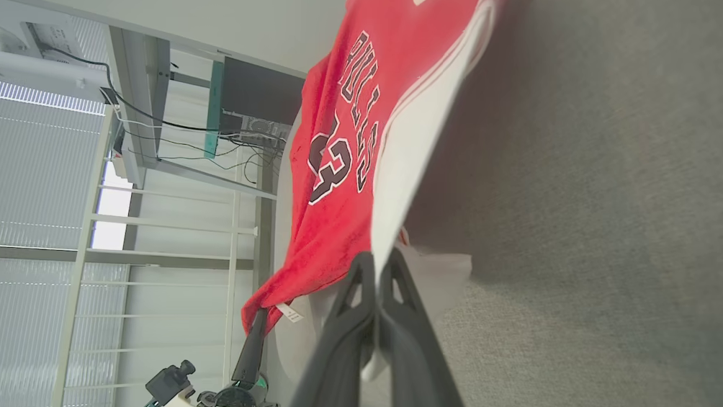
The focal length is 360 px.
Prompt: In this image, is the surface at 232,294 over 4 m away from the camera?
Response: no

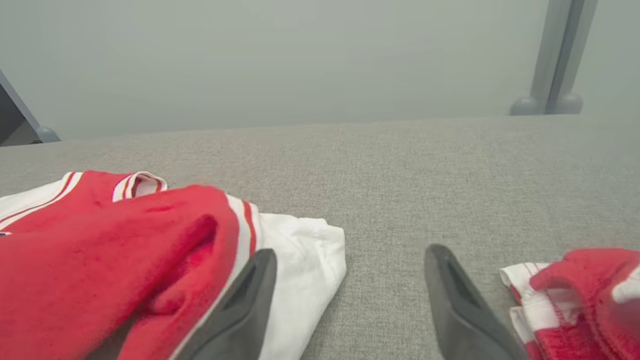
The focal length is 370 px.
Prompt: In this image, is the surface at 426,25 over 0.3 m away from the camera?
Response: yes

